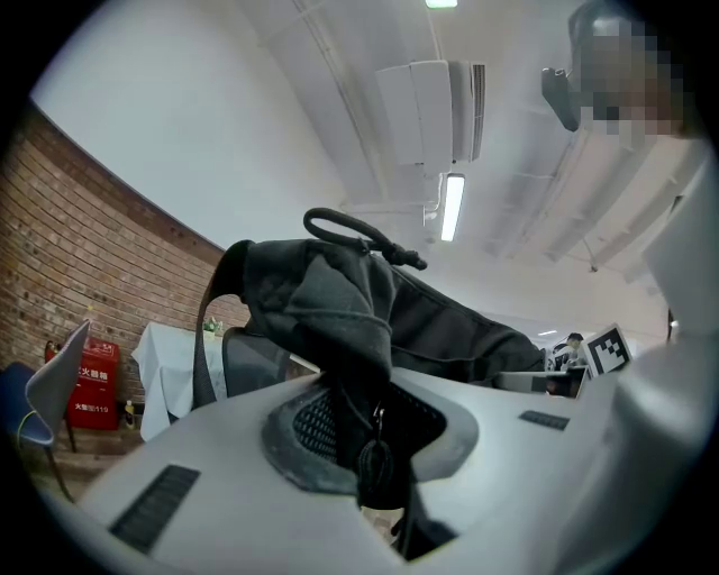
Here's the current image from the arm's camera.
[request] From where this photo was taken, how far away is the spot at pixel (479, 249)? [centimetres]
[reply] Depth: 281.4 cm.
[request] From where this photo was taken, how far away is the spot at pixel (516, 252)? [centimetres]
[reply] Depth: 252.2 cm.
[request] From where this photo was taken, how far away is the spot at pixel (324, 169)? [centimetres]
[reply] Depth: 173.5 cm.
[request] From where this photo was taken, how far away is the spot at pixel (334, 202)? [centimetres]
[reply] Depth: 204.2 cm.
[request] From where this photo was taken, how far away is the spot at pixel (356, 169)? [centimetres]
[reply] Depth: 186.8 cm.
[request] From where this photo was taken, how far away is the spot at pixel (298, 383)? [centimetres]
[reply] Depth: 8.2 cm.
